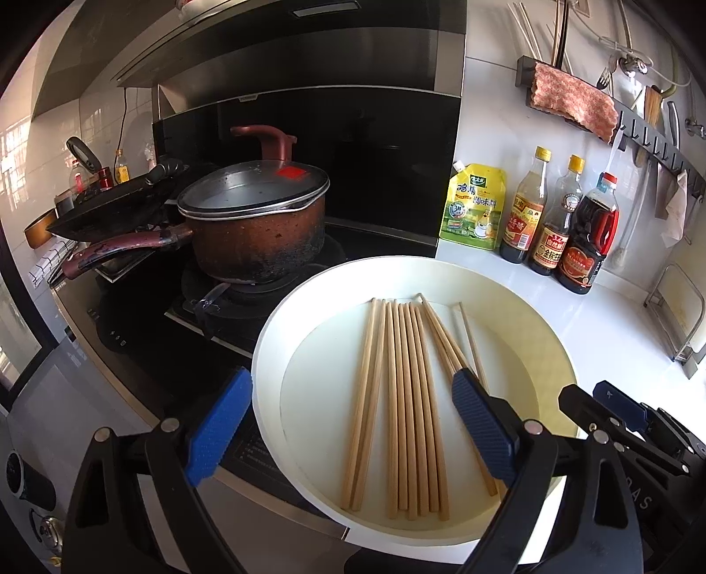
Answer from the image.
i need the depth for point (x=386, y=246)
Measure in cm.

50.4

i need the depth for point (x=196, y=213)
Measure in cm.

23.4

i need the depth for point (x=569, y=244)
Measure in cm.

41.3

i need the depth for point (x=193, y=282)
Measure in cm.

30.9

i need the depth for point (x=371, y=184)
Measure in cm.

50.0

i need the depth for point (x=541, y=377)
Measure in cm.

22.8

